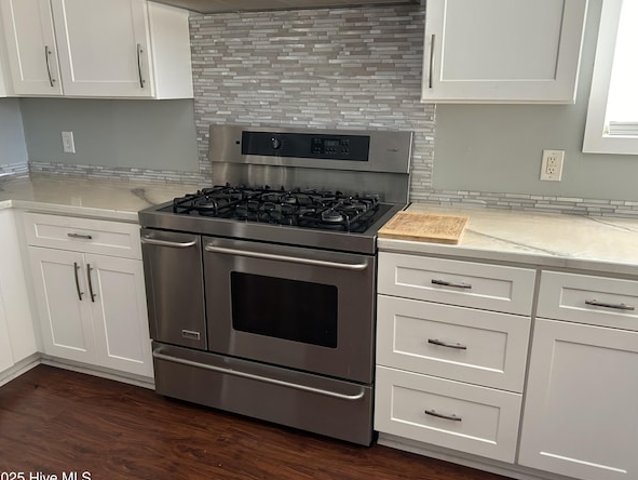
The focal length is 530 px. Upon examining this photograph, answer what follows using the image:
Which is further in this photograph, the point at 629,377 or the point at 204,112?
the point at 204,112

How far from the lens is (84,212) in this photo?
2286 mm

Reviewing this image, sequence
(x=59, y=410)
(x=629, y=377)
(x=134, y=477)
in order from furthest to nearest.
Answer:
(x=59, y=410), (x=134, y=477), (x=629, y=377)

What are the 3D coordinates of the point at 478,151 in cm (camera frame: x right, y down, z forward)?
(67, -37, 219)

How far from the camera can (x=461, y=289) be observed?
1767mm

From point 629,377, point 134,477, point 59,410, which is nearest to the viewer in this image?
point 629,377

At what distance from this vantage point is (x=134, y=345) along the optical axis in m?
2.39

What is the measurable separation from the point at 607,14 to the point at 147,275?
2.04 metres

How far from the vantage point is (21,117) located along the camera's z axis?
3085 mm

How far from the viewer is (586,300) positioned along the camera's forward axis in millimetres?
1620

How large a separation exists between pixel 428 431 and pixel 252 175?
1388mm

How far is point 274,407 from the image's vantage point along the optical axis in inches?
84.6

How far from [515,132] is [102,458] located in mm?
2076

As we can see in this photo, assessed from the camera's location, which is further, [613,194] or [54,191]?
[54,191]

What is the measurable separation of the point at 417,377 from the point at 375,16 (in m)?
1.46

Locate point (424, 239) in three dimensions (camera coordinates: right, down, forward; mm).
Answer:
(355, -2, 1765)

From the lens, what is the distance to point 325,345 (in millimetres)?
1991

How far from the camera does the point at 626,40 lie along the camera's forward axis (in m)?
1.94

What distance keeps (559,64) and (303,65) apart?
1.08m

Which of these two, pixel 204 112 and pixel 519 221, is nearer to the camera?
pixel 519 221

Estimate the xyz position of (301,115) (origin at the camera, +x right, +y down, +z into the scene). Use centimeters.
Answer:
(-8, -57, 243)

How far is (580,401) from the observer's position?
5.62ft

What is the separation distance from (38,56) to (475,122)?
6.74 ft
